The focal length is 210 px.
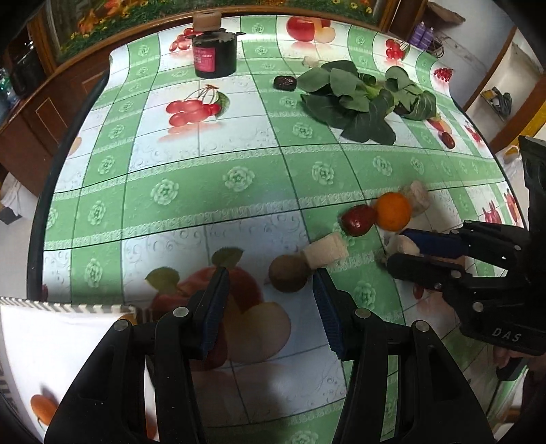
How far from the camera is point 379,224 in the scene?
14.6 cm

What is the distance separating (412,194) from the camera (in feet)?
0.482

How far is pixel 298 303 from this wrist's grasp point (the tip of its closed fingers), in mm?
25

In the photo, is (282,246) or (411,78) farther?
(411,78)

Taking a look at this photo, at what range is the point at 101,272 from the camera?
11.6cm

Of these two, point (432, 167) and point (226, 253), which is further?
point (432, 167)

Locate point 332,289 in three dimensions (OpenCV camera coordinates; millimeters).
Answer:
(30, 32, 96)

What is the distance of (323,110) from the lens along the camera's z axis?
18.7 centimetres

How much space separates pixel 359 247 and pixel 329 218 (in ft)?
0.103

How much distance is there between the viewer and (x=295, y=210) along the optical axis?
0.493ft

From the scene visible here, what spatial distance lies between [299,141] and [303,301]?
134 mm

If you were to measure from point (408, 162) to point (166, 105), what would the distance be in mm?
277

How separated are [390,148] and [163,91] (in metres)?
0.277

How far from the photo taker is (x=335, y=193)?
0.160m

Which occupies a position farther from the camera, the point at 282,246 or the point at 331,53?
the point at 331,53

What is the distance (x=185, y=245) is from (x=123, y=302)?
0.204 feet

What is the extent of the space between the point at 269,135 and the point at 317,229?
0.314ft

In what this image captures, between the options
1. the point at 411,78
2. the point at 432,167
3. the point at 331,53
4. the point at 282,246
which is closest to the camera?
the point at 282,246

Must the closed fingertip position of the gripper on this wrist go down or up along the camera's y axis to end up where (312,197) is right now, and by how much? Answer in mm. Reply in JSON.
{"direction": "up", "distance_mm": 54}

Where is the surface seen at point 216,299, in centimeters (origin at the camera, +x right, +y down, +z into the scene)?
(-2.5, 3.5, 9.1)

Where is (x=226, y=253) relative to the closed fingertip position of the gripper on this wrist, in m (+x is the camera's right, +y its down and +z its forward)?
(-0.029, -0.015, 0.003)

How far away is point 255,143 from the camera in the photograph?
17.3 cm

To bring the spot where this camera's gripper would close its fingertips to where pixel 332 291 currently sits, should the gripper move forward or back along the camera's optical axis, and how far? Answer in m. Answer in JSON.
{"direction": "back", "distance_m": 0.036}

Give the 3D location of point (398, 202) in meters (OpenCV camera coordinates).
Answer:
(0.096, -0.015, 0.136)

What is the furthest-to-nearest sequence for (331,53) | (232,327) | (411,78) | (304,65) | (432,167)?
(411,78) → (331,53) → (304,65) → (432,167) → (232,327)

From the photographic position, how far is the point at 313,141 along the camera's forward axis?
180 mm

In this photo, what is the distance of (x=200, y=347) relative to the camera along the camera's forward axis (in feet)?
0.213
